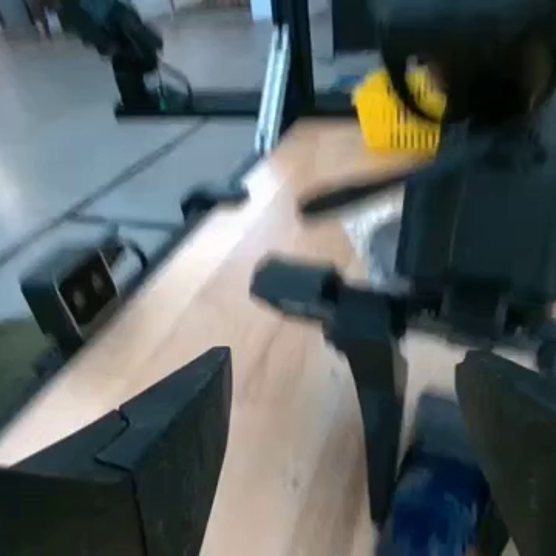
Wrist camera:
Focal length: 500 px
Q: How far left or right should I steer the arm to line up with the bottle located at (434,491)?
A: 4.2cm right
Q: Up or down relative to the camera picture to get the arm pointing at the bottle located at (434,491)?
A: down
